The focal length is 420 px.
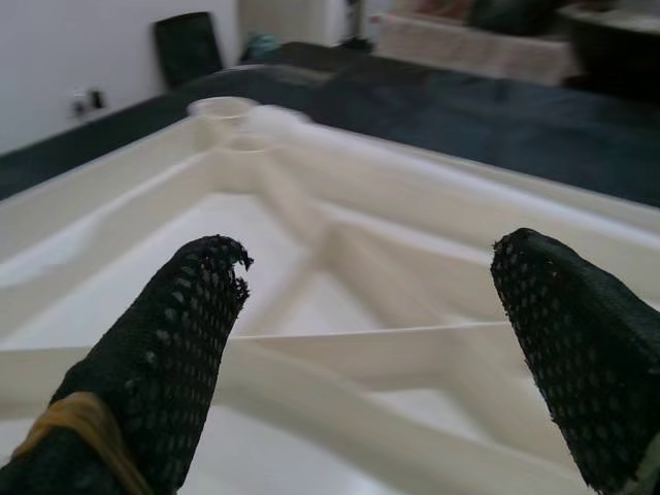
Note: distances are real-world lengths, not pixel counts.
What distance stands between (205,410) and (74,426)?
1.10 inches

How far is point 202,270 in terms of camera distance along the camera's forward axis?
81mm

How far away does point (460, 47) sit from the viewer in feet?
2.957

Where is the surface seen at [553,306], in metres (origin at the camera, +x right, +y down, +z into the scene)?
(0.041, 0.012, 0.076)

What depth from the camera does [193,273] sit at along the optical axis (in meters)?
0.078

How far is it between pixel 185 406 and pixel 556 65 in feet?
3.340

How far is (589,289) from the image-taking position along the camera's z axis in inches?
2.72

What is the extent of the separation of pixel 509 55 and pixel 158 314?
0.997 metres

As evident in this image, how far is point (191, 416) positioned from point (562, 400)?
6.5 centimetres

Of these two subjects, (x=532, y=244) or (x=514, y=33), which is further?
(x=514, y=33)

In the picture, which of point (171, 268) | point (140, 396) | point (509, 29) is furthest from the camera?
point (509, 29)

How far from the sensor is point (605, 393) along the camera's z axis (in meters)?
0.064

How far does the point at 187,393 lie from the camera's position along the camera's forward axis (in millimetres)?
69

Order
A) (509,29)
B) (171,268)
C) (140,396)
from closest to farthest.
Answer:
(140,396), (171,268), (509,29)

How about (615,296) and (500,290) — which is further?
(500,290)

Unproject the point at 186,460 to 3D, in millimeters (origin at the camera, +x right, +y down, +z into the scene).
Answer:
(-24, 37, 70)

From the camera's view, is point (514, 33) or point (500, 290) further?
point (514, 33)

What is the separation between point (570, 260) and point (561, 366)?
0.019 metres

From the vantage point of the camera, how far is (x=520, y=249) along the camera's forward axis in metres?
0.086

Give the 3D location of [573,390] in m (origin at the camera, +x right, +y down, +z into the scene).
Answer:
(0.042, 0.025, 0.070)

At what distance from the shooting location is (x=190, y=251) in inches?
3.45

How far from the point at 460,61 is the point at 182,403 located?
3.260 ft

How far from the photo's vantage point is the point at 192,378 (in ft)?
0.233
